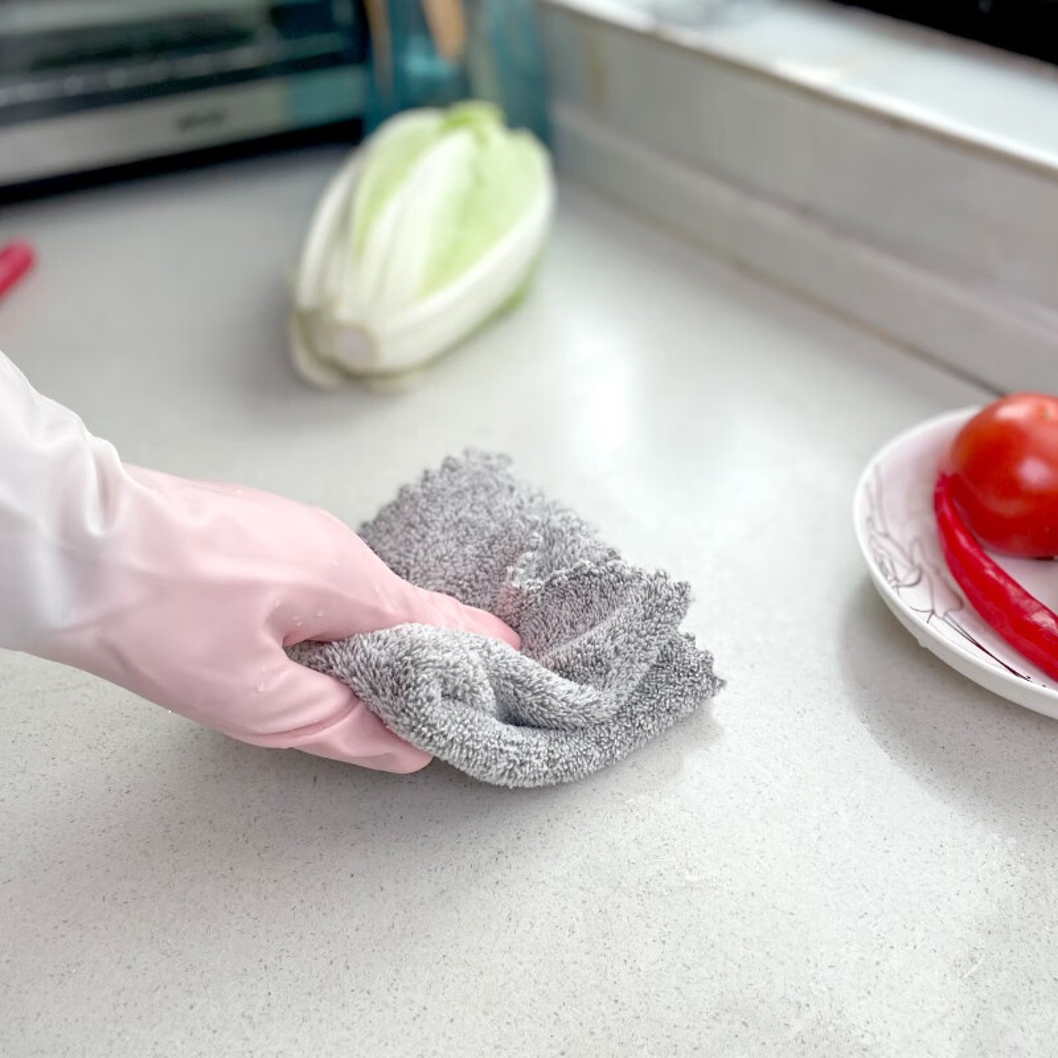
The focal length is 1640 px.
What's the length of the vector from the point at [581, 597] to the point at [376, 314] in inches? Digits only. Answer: 10.5
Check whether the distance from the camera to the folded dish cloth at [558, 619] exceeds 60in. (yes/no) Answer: No
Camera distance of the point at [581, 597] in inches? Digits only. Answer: 28.0
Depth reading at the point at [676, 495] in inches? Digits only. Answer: 33.5
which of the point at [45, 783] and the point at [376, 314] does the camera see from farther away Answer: point at [376, 314]
